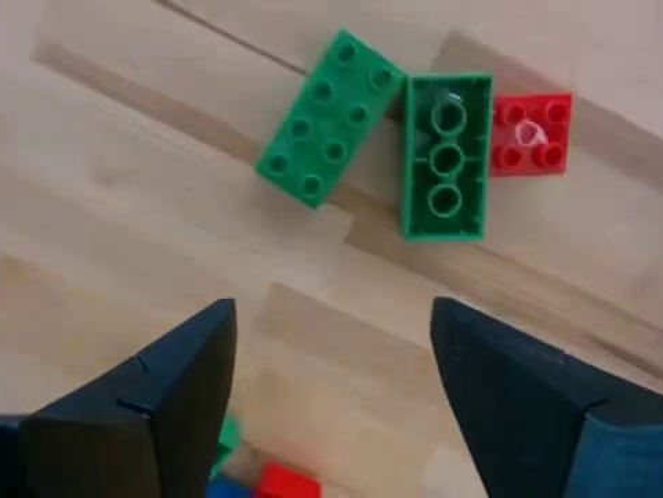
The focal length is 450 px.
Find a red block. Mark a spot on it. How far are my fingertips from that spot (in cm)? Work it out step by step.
Where the fingertips would meet: at (347, 322), depth: about 10.9 cm
Red block: at (532, 132), depth: about 17.1 cm
Ahead = object depth - fingertip depth = 17.1 - 10.9 = 6.2 cm
Right of the fingertips: about 7.7 cm
Down from the fingertips: about -6.2 cm
Distance = sqrt(ahead^2 + right^2 + down^2) = sqrt(6.2^2 + 7.7^2 + (-6.2)^2) = 11.7 cm
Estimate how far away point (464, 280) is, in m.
0.209
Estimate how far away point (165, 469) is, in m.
0.064
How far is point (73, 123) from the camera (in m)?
0.196
